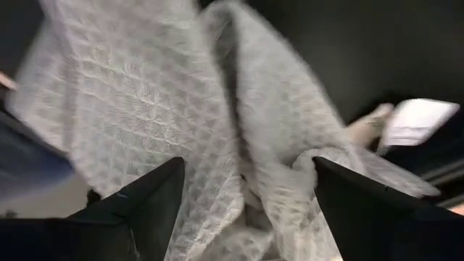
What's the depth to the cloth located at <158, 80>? 92mm
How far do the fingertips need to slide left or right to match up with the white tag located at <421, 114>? 104mm right
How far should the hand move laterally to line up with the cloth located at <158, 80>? 39mm left
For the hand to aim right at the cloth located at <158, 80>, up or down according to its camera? up
